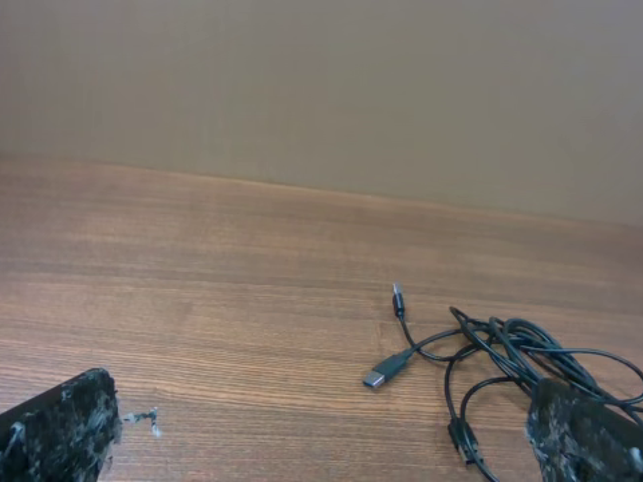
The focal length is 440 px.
the silvery plug at (378, 378) camera range - 32.0 centimetres
farther object (pixel (74, 463) | pixel (68, 43)) - pixel (68, 43)
farther one between pixel (299, 450) and pixel (543, 252) - pixel (543, 252)
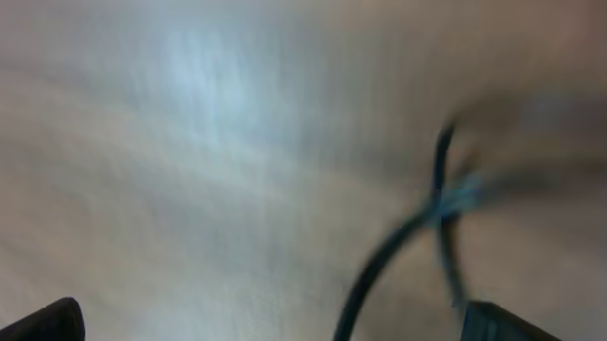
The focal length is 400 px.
pixel (398, 129) camera range - 13.5 centimetres
farther object (pixel (387, 38) | pixel (130, 298)) - pixel (130, 298)
farther one between pixel (166, 88) and pixel (17, 226) - pixel (17, 226)
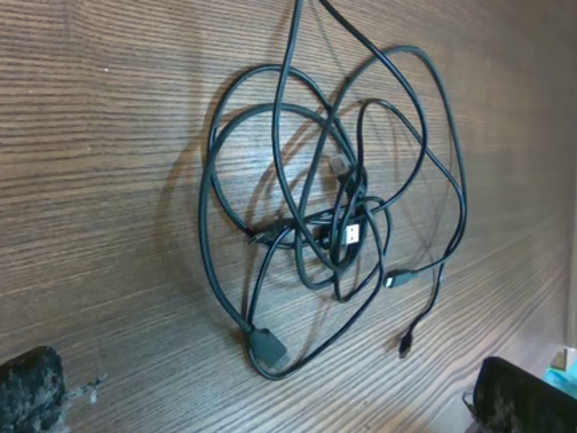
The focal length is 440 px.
pixel (390, 10) camera range - 32.2 centimetres
farther object (pixel (329, 360) | pixel (205, 179)) - pixel (329, 360)
farther one between pixel (545, 138) and pixel (371, 202) - pixel (545, 138)
